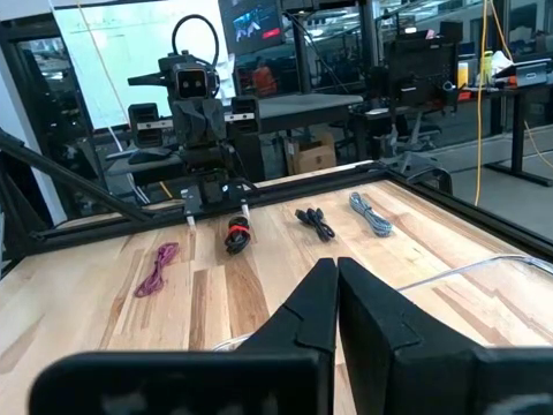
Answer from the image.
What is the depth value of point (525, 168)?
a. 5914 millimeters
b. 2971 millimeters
b. 2971 millimeters
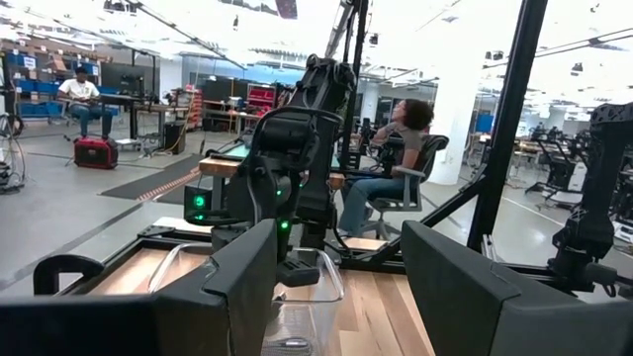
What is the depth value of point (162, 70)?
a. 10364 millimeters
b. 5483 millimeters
b. 5483 millimeters
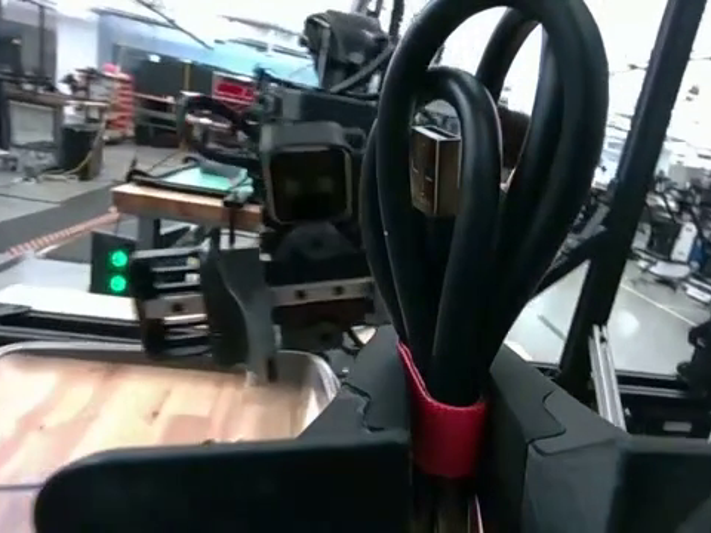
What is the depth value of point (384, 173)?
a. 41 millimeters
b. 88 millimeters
b. 88 millimeters
